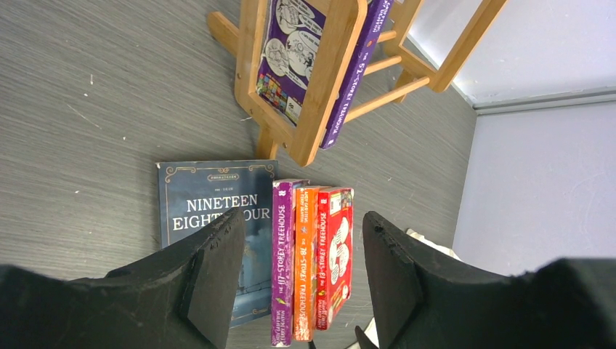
Q: Would you say the spot at pixel (x=96, y=107) is behind the spot at pixel (x=344, y=258), depth-wise, from the camera's view? Answer yes or no.
A: no
Q: Would you say the spot at pixel (x=245, y=113) is behind the spot at pixel (x=290, y=139), depth-wise, from the camera's view? Answer yes or no.
A: yes
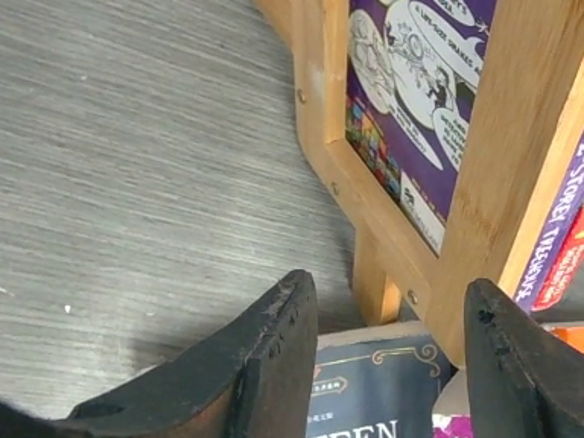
Q: Would you say the spot at pixel (x=449, y=269) is behind the spot at pixel (x=519, y=189), depth-wise, from the camera's view? Answer yes or no.
A: yes
Q: Would you say the spot at pixel (x=53, y=131) is behind the spot at pixel (x=289, y=409), depth-wise, from the camera's view? Answer yes or no.
A: yes
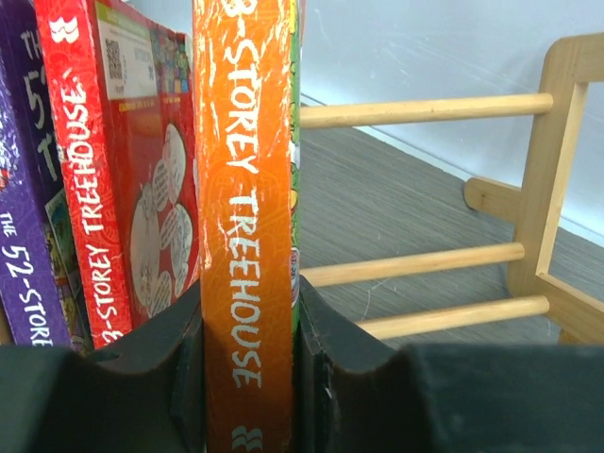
Q: Would you say the spot at pixel (x=131, y=113) is behind the spot at pixel (x=586, y=219), depth-wise, from the camera's view? Answer yes or no.
A: no
Q: Would you say the spot at pixel (x=469, y=75) is behind the spot at pixel (x=94, y=334), depth-wise, from the camera's view? Answer yes or no.
A: yes
